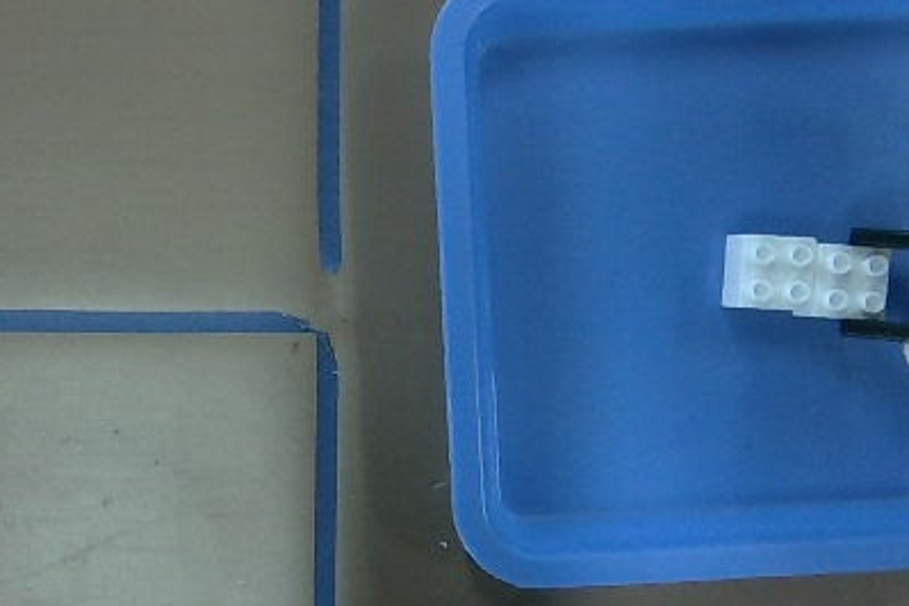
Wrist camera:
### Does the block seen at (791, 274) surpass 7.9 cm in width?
no

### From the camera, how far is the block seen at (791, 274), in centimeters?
45.7 cm or so.

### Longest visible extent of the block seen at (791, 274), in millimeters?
I'd guess 70 mm.

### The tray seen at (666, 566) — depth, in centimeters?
Its depth is about 45.5 cm.

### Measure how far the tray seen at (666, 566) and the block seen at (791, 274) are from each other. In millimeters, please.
roughly 137 mm

